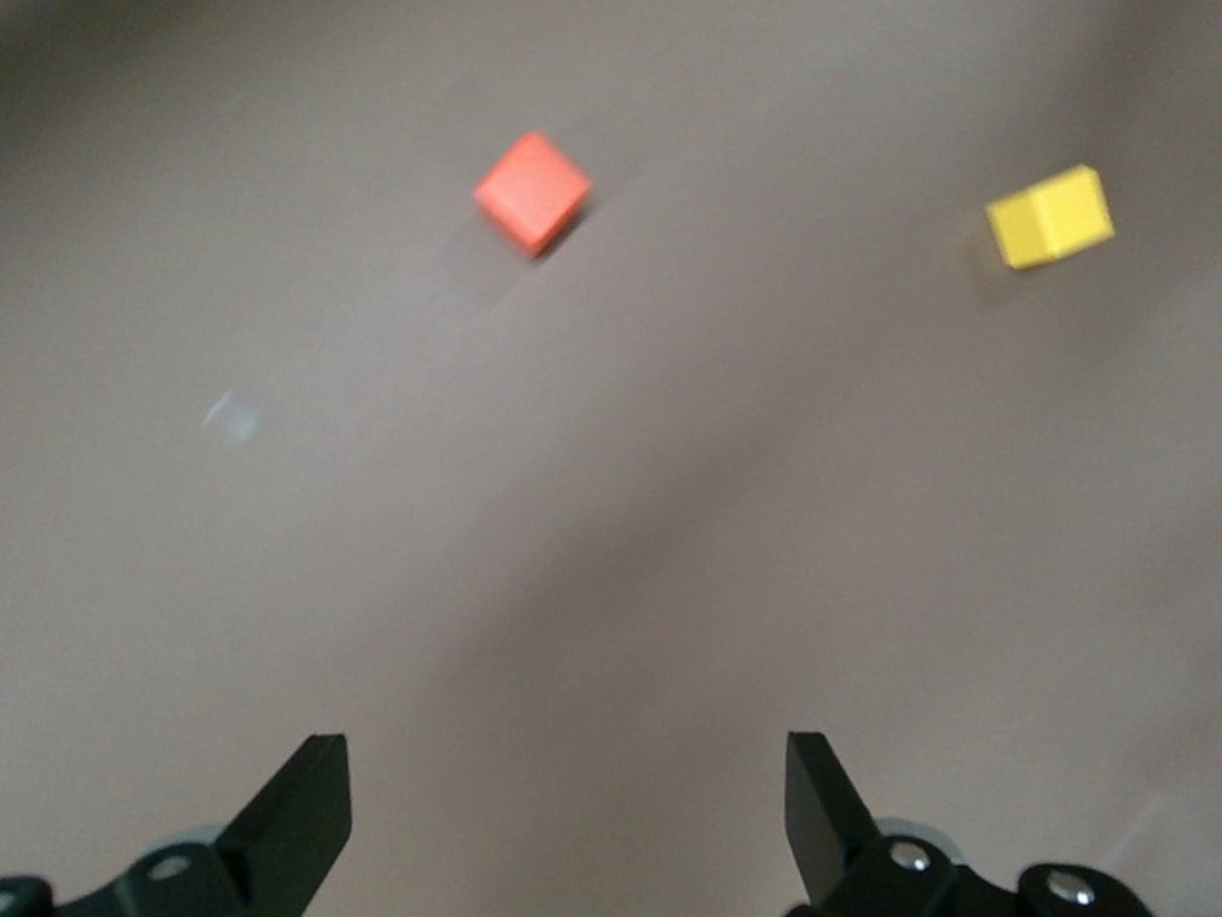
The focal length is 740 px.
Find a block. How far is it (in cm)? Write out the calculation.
Location: (1054, 218)
Edges: (1037, 184), (1066, 255)
Apparent size = √((1066 − 1037)² + (255 − 184)²) = 77 px
Physical size ≈ 5.3 cm
Distance from the camera = focal length × physical size ÷ apparent size = 740 × 5.3 ÷ 77 = 50.9 cm
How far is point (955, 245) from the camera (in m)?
0.549
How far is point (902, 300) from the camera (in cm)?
54.6
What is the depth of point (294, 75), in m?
0.470
